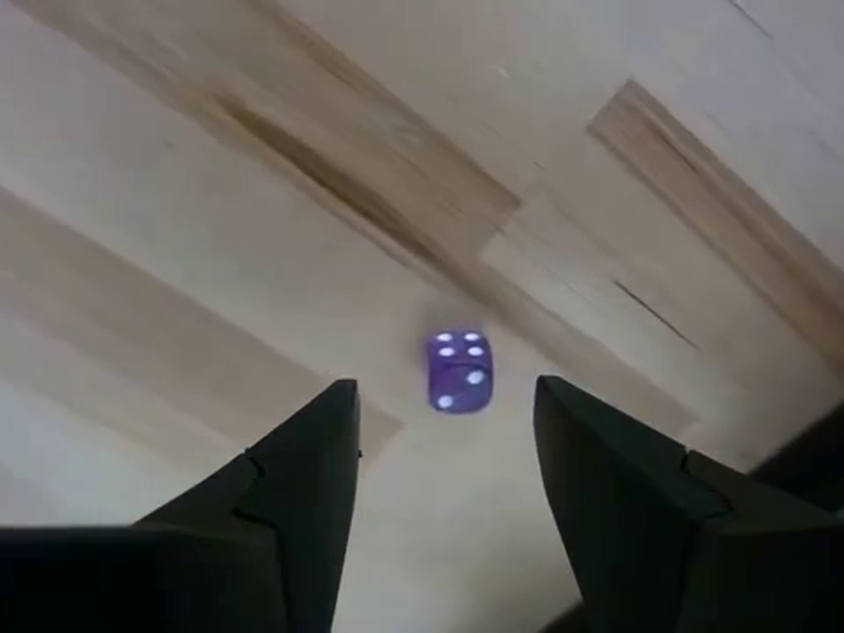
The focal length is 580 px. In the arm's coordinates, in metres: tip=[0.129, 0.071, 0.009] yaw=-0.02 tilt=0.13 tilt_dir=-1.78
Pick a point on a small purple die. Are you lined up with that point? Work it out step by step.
Small purple die: pixel (461, 359)
Spot straight below the gripper: (459, 382)
Offset right in the picture ~ 0.000 m
Offset up in the picture ~ 0.003 m
Picture right, in the arm's axes = (cos(yaw), sin(yaw)) = (cos(-0.02), sin(-0.02)) = (1.000, -0.020)
Picture up, in the arm's axes = (-sin(yaw), cos(yaw)) = (0.020, 1.000)
Move = offset right * picture right + offset up * picture up = 0.000 * (1.000, -0.020) + 0.003 * (0.020, 1.000) = (0.000, 0.003) m
Target = tip + move = (0.129, 0.071) + (0.000, 0.003) = (0.129, 0.074) m
Length of the move = sqrt(0.000**2 + 0.003**2) = 0.003 m
Lined up (within 0.02 m)? 0.003 < 0.02, so yes
